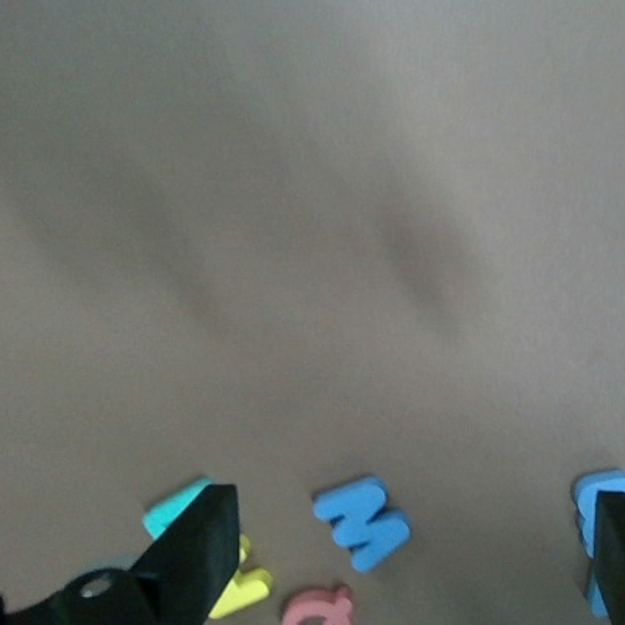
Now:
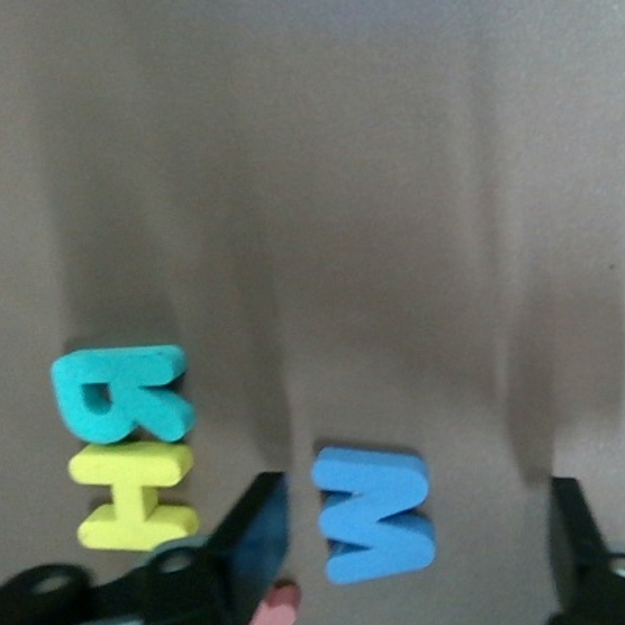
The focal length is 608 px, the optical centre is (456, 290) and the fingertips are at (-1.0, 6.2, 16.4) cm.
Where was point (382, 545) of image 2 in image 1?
[376, 537]
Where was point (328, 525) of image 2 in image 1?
[340, 539]
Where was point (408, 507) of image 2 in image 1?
[381, 506]
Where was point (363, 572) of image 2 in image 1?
[375, 558]
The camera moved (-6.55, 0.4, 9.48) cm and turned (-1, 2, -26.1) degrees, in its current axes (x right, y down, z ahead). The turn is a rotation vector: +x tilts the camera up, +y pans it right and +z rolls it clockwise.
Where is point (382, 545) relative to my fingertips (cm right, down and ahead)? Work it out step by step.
Match in image 1: (376, 537)
Lens distortion: small
Corrected for the turn = (376, 537) rotated by (1, -2, 26.1) degrees = (257, 462)
Disparity in x = 257 − 382 = -125 px
Pixels from centre = 257 − 456 = -199 px
Depth = (focal length × move right − pixels from centre × move ahead) / disparity = (608 × (-6.55) − (-199) × 9.48) / (-125) = (-3982.4 − (-1886.52)) / (-125) = -2095.88 / (-125) = 16.8 cm
Right of the camera = (x − centre x) × depth / focal length = (382 − 456) × 16.8 / 608 = -2.0 cm
Down from the camera = (y − centre y) × depth / focal length = (545 − 290) × 16.8 / 608 = 7.0 cm
From the fingertips = (right, down, depth) − fingertips = (-2.0, 7.0, 16.8) − (-1.0, 6.2, 16.4) = (-1.0, 0.8, 0.4) cm
Would closing now pinch that exact spot? yes
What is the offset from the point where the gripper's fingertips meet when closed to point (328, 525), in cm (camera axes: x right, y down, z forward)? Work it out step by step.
Match in image 1: (340, 539)
Lens distortion: small
Corrected for the turn = (340, 539) rotated by (1, -2, 26.1) degrees = (223, 448)
Disparity in x = 223 − 328 = -105 px
Pixels from centre = 223 − 456 = -233 px
Depth = (focal length × move right − pixels from centre × move ahead) / disparity = (608 × (-6.55) − (-233) × 9.48) / (-105) = (-3982.4 − (-2208.84)) / (-105) = -1773.56 / (-105) = 16.9 cm
Right of the camera = (x − centre x) × depth / focal length = (328 − 456) × 16.9 / 608 = -3.6 cm
Down from the camera = (y − centre y) × depth / focal length = (525 − 290) × 16.9 / 608 = 6.5 cm
From the fingertips = (right, down, depth) − fingertips = (-3.6, 6.5, 16.9) − (-1.0, 6.2, 16.4) = (-2.6, 0.3, 0.5) cm
Would closing now pinch that exact spot? maybe
